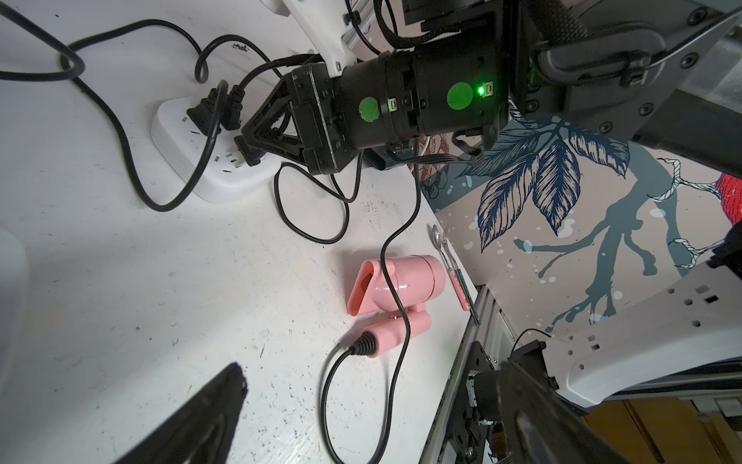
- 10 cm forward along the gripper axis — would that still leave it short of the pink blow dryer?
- yep
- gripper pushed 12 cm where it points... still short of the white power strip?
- yep
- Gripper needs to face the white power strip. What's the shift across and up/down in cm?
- 13.2 cm left and 1.5 cm up
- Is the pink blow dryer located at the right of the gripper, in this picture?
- yep
